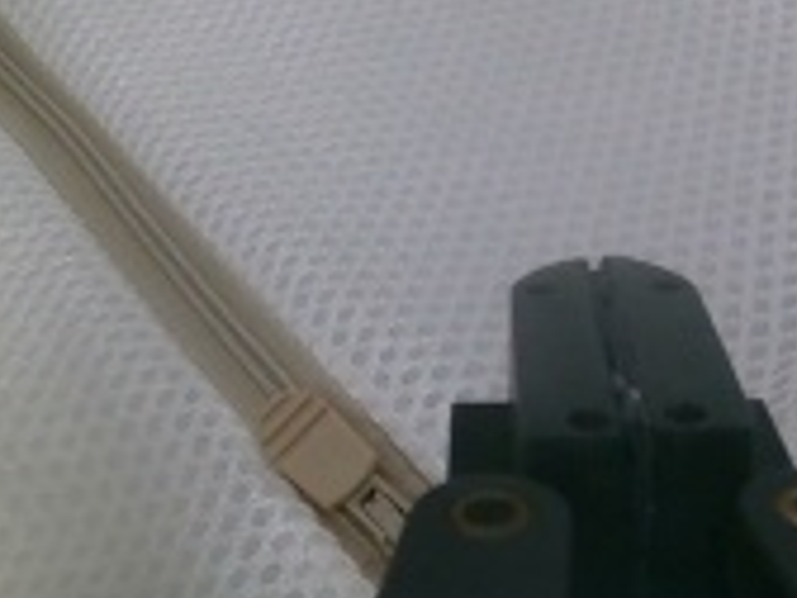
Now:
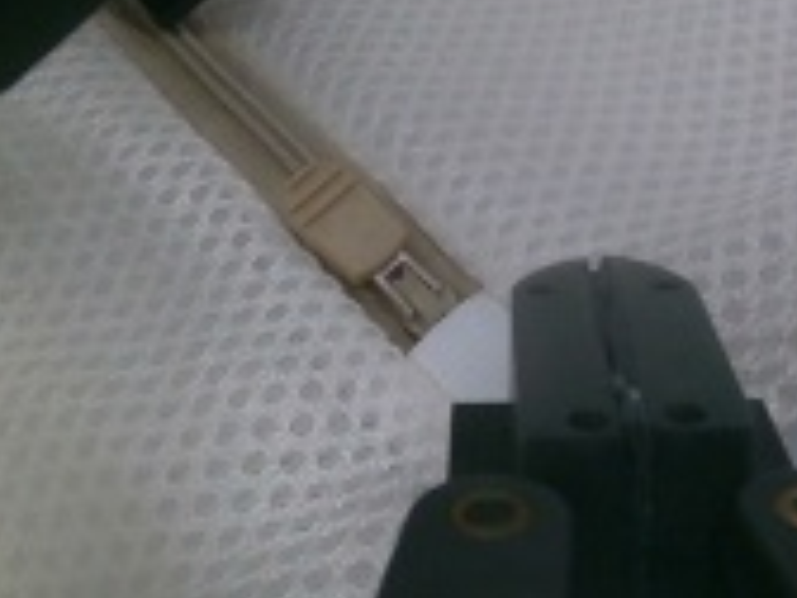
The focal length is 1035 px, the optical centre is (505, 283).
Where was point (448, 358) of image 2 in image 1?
hidden
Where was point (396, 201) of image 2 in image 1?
[369, 418]
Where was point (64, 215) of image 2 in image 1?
[60, 443]
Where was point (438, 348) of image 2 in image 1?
hidden
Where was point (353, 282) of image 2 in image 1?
[325, 508]
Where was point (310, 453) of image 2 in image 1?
out of view
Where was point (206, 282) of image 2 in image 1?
[192, 513]
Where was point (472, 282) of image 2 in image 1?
hidden
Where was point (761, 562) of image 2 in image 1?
on the gripper
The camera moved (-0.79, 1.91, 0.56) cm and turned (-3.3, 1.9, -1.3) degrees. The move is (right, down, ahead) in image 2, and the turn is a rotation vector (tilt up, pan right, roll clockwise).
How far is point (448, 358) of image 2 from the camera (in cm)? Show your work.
Same point in image 1: hidden, so can't triangulate
Estimated depth: about 10.3 cm
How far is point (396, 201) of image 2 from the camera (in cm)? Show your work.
Same point in image 1: (369, 418)
Lens distortion: small
Without the rotation = (369, 418) rotated by (3.3, -1.9, 1.3) degrees = (332, 355)
Disparity in y = 355 - 201 = 154 px
Pixels from centre = 355 - 283 = 72 px
Depth = (focal length * move down - pixels from centre * move ahead) / disparity = (1035 * 1.91 - 72 * 0.56) / 154 = (1976.85 - 40.32) / 154 = 1936.53 / 154 = 12.6 cm
